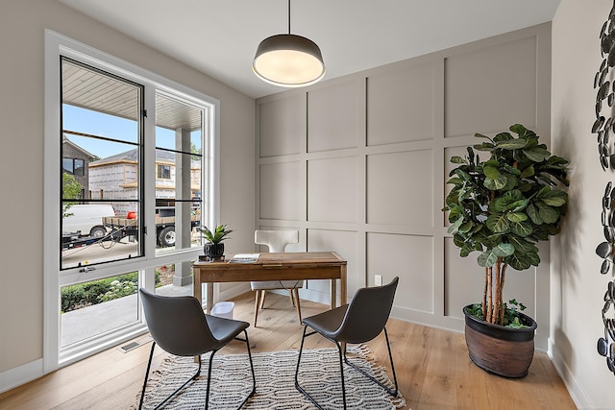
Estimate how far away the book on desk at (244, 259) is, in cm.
236.8
